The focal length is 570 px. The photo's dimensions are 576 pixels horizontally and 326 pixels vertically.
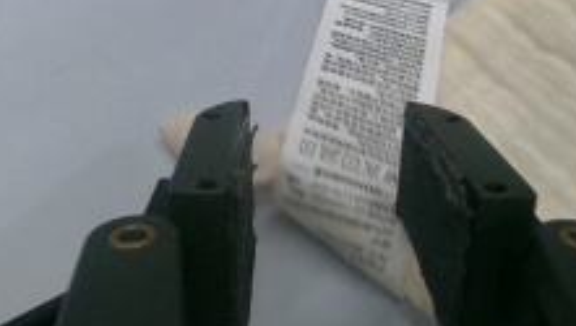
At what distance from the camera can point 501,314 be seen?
82 mm

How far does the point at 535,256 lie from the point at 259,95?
0.270 ft

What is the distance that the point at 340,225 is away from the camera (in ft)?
0.406

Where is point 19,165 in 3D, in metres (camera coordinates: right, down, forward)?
(-0.061, 0.001, 0.129)

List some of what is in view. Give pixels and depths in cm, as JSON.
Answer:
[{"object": "white label", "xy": [371, 74], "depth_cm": 13.6}]

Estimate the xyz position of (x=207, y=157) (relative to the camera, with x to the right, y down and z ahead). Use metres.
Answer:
(-0.012, -0.001, 0.088)

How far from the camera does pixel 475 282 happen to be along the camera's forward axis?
81mm

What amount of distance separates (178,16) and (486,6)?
3.33 inches

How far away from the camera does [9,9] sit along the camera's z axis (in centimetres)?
14.7

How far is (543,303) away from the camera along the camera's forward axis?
2.76 inches

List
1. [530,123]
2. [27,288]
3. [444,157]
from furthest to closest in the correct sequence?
[530,123]
[27,288]
[444,157]

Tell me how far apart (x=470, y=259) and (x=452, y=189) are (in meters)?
0.011

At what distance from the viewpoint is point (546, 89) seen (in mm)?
146

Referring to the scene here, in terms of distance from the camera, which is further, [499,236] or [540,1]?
[540,1]

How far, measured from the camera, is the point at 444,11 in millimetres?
146

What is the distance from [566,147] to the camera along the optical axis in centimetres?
13.9

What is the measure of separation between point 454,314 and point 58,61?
4.37 inches

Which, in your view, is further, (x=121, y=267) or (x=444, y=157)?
(x=444, y=157)
